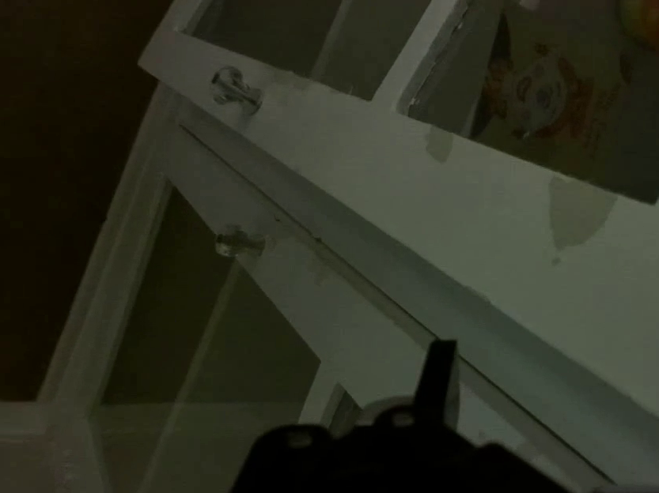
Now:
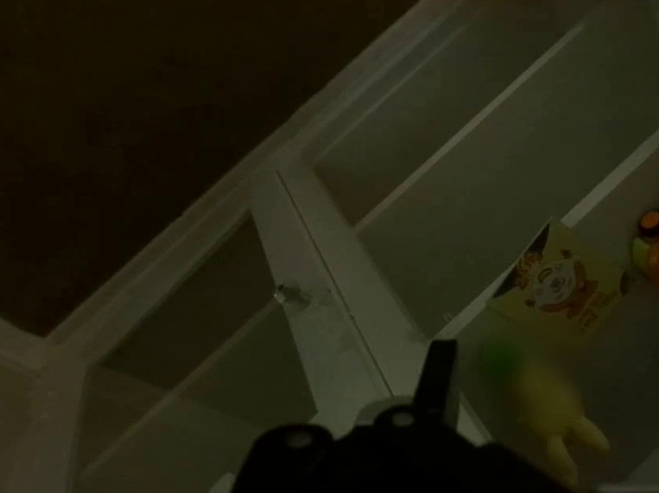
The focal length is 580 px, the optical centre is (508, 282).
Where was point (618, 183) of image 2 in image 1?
out of view
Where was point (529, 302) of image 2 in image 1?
[518, 132]
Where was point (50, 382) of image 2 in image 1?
[61, 441]
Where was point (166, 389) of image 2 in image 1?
[170, 402]
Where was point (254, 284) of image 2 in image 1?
[208, 256]
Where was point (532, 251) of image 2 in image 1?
[497, 59]
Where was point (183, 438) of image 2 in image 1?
[206, 444]
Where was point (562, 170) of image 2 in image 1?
out of view
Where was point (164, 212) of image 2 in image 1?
[85, 222]
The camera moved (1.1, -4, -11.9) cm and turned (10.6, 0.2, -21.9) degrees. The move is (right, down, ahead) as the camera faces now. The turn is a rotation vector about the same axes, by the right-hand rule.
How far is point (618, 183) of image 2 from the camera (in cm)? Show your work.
Match in image 1: out of view, so can't triangulate
Depth ≈ 54.2 cm
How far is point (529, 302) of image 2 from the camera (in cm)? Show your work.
Match in image 1: (518, 132)
Lens distortion: small
Without the rotation = (518, 132) rotated by (-10.6, -0.2, 21.9) degrees = (549, 254)
Disparity in y = 254 - 302 = -48 px
Pixels from centre = 254 - 282 = -28 px
Depth = (focal length * move down - pixels from centre * move ahead) / disparity = (580 * (-4) - (-28) * (-11.9)) / (-48) = (-2320 - 333.2) / (-48) = -2653.2 / (-48) = 55.3 cm
